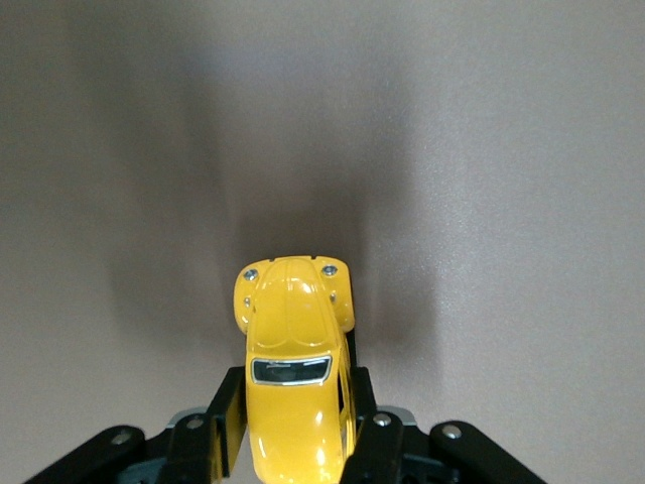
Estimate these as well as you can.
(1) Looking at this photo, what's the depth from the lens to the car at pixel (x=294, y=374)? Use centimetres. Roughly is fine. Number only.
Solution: 13
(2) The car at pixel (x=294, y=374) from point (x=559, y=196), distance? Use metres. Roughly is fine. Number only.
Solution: 0.12
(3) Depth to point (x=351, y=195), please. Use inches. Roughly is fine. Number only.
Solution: 6
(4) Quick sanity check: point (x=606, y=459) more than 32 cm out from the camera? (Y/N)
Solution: N
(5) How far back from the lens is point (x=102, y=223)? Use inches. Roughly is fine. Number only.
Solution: 7
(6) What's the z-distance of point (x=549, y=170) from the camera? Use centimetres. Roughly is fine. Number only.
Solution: 15
